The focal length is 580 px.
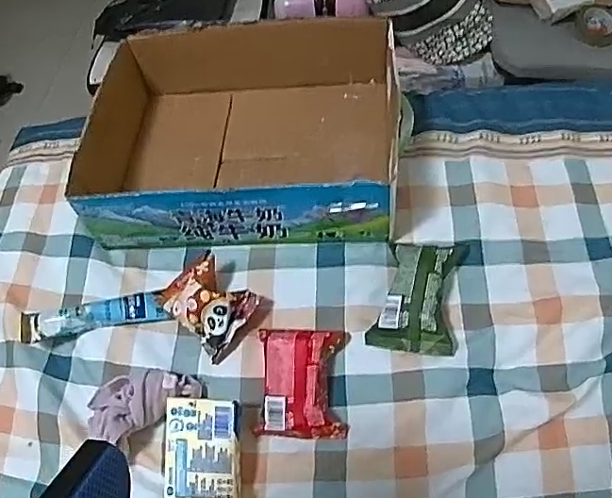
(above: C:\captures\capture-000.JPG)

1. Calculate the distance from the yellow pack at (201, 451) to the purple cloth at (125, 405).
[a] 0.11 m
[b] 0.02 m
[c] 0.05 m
a
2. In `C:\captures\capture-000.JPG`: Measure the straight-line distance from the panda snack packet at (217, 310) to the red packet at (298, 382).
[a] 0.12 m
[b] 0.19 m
a
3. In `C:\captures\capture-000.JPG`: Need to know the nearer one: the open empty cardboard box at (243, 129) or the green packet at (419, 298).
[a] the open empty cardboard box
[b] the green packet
b
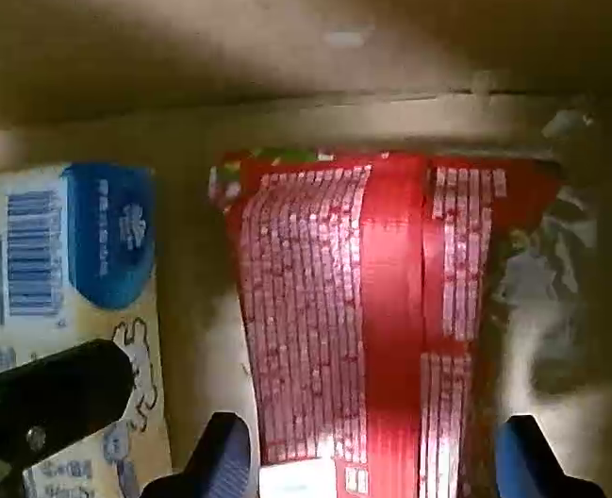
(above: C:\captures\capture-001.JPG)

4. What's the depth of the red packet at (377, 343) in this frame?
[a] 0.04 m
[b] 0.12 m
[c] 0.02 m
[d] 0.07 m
b
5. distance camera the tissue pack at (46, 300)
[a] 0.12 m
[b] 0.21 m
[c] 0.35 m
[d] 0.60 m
a
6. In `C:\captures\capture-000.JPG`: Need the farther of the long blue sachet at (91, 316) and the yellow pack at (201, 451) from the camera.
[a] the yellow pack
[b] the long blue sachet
b
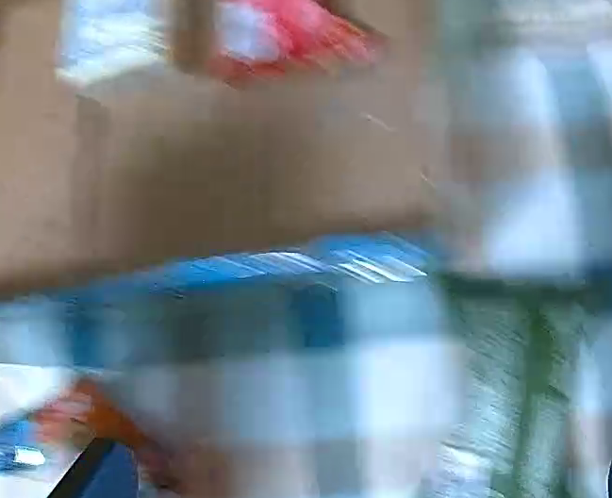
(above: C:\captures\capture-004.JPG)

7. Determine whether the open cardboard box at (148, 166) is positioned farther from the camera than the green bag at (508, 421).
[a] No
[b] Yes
b
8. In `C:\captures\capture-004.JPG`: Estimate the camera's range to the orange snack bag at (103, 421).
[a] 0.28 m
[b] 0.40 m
a
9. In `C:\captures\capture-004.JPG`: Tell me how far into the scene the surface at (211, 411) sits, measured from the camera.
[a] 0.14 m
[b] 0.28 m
b
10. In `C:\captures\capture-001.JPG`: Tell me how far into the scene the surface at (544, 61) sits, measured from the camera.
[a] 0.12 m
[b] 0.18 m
a
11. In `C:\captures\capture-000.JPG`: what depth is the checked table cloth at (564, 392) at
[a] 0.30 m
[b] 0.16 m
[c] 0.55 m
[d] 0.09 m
c
